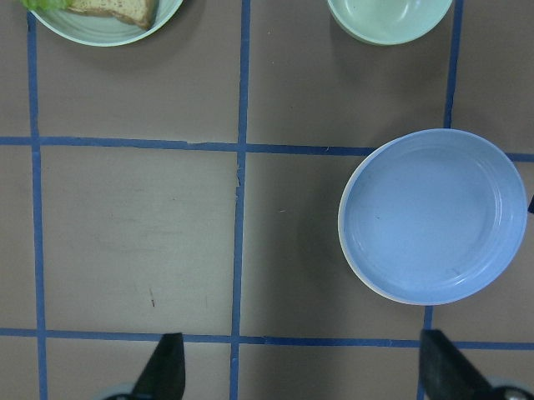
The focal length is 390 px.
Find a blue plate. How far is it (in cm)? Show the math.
Location: (432, 218)
Endpoints: (402, 136), (463, 297)
Size in pixels = √((463 − 402)² + (297 − 136)²) = 172 px
Physical size ≈ 20.8 cm
Depth = focal length × physical size / size in pixels = 390 × 20.8 / 172 = 47.2 cm
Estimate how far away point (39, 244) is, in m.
0.47
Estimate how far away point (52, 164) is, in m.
0.46
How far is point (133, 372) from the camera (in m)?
0.50
